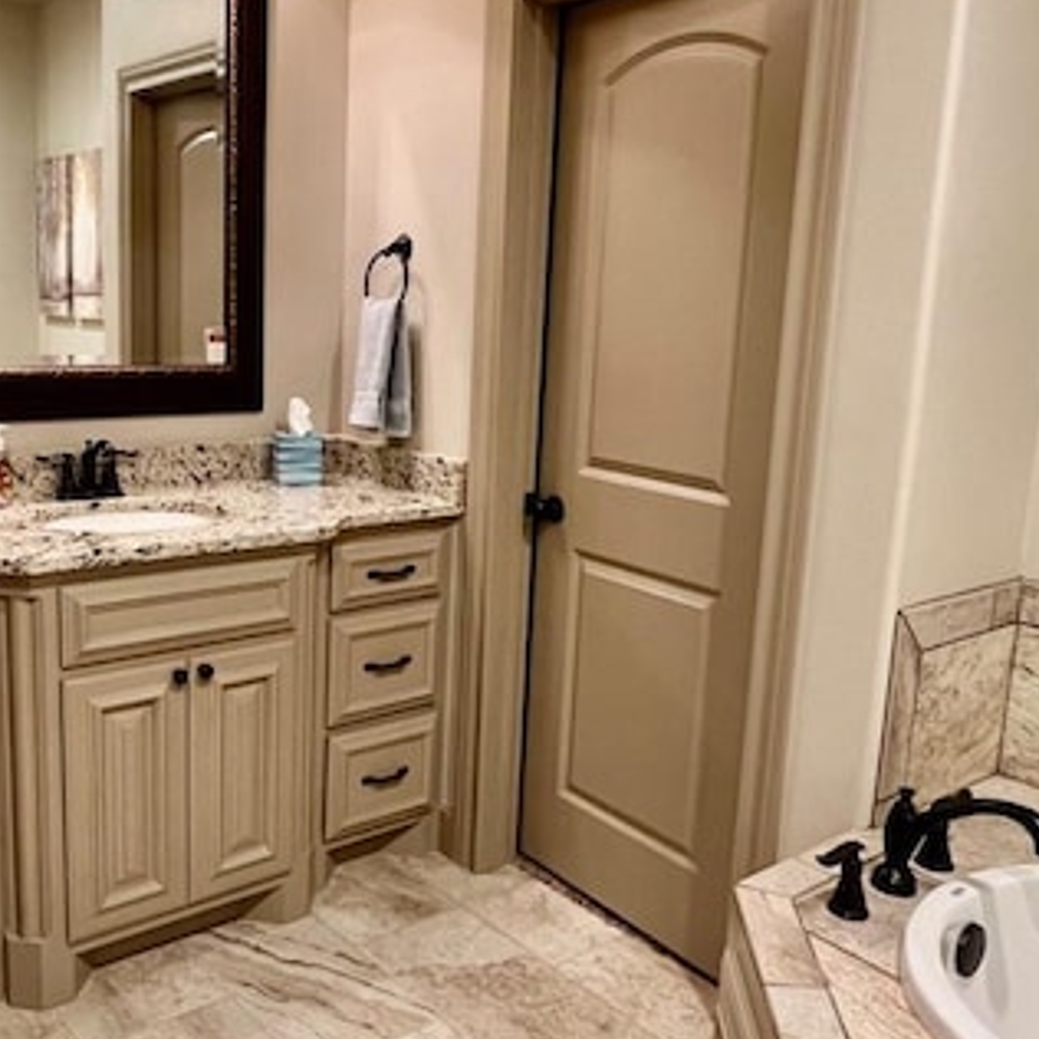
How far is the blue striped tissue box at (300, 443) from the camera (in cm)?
278.7
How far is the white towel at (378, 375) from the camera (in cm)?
268.9
